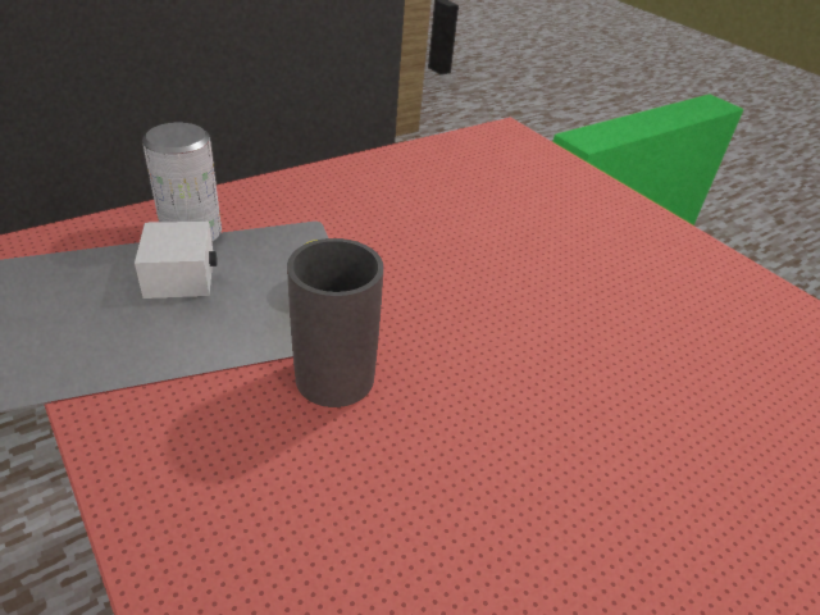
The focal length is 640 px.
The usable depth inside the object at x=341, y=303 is 124 mm.
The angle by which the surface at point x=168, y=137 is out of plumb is 90°.
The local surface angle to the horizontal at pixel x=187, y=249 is 0°.
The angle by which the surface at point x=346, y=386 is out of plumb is 2°.
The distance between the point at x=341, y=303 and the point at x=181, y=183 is 286 mm.
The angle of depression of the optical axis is 40°.
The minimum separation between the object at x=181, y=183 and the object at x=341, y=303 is 209 mm.
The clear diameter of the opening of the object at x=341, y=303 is 66 mm.
